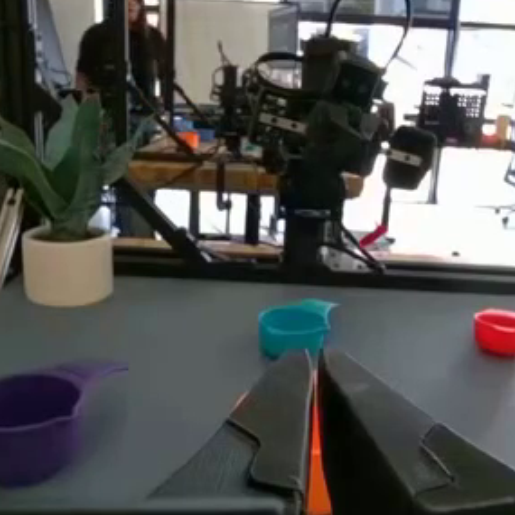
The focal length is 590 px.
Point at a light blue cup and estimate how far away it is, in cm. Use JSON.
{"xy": [295, 322], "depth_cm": 57.9}
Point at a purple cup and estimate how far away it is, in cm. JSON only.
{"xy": [26, 440], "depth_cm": 34.5}
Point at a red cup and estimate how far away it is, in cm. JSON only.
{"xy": [508, 329], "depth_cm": 56.7}
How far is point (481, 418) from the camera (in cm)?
45.8
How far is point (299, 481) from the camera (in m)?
0.06
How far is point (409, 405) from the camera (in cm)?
8.0
